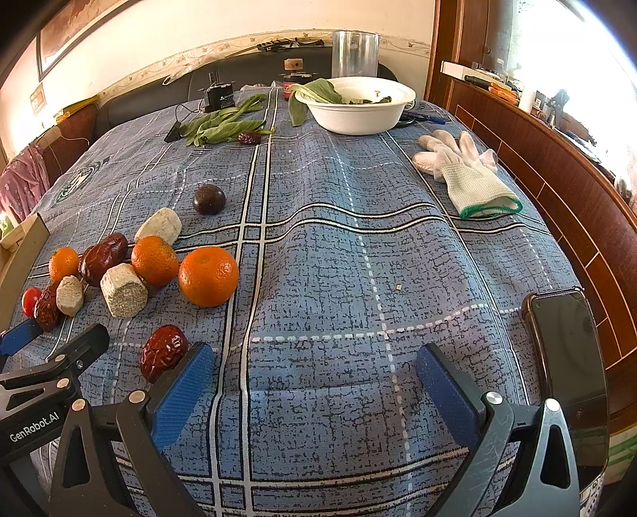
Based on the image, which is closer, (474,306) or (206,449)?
(206,449)

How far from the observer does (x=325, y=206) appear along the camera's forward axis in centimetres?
16.4

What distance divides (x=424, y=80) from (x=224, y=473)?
166.3 centimetres

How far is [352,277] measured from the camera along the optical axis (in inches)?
5.36

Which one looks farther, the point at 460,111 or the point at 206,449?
the point at 460,111

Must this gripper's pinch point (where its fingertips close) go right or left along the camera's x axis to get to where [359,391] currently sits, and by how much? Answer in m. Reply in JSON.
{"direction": "right", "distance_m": 0.019}

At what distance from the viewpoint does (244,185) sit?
19.5cm

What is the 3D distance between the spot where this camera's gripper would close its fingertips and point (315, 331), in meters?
0.016

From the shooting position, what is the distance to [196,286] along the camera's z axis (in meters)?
0.113

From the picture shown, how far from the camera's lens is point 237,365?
104 mm

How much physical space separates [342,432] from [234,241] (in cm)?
12.8

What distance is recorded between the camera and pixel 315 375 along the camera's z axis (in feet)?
0.346

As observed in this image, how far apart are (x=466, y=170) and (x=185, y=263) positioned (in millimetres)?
235

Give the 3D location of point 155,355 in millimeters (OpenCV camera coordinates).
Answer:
(-75, 38, 93)

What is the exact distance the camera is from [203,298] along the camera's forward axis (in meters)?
0.115

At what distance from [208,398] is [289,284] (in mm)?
71

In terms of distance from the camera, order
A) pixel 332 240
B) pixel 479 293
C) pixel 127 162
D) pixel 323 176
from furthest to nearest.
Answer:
1. pixel 127 162
2. pixel 323 176
3. pixel 332 240
4. pixel 479 293

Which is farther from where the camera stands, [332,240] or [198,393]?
[332,240]

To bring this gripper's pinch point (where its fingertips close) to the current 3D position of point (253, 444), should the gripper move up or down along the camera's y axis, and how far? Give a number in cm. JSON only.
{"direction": "down", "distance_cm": 3.7}

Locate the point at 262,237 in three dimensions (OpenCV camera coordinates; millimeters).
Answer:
(-34, -25, 159)

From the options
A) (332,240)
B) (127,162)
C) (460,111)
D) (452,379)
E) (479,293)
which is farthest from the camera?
(460,111)

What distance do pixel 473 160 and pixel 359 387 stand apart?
240mm

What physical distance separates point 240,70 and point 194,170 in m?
1.137

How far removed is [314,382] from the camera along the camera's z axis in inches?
4.09

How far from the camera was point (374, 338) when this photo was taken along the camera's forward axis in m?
0.116

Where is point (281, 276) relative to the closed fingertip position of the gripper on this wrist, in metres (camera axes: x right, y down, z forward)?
(-0.019, -0.036, 0.002)

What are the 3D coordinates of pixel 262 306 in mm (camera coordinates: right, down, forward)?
(-27, 16, 122)
